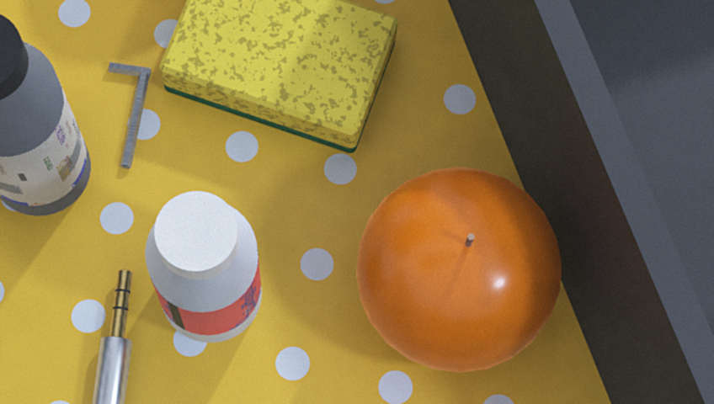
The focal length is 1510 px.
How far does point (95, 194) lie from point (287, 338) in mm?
104

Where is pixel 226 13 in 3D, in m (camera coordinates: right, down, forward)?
(-0.056, -0.081, 0.646)

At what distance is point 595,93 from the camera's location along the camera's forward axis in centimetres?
53.9

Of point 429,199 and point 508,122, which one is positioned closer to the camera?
point 429,199

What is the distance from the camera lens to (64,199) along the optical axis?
63.5 centimetres

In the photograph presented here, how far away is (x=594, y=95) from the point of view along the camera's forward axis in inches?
21.23

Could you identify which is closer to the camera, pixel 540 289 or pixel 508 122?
pixel 540 289

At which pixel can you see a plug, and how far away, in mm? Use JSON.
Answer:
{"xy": [115, 348], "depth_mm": 615}

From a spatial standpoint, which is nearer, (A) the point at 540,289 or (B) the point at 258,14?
(A) the point at 540,289

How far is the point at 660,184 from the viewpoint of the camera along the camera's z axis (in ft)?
2.15

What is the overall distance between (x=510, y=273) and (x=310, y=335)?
10.4cm

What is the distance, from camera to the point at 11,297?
0.63 metres

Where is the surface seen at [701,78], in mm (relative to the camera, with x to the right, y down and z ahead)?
(153, -55, 669)

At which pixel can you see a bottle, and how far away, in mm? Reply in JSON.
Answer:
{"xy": [205, 267], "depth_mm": 542}

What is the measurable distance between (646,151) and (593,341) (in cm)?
9.1

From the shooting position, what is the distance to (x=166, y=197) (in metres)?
0.65

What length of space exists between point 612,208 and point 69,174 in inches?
8.80

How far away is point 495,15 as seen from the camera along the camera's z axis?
0.61 metres

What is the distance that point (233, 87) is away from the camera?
63.6 cm
